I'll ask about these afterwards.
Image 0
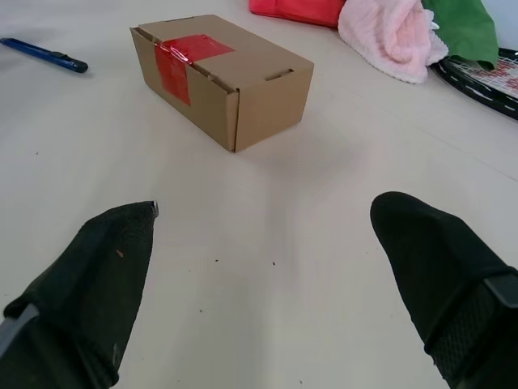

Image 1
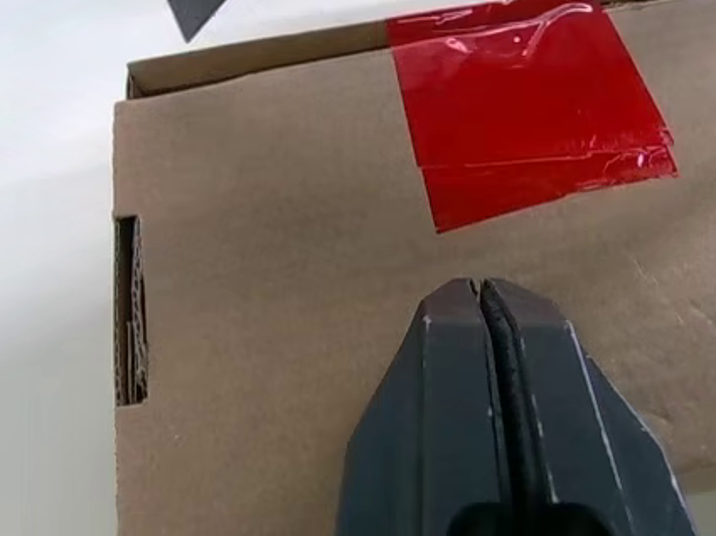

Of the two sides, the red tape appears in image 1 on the right.
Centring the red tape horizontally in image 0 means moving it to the right.
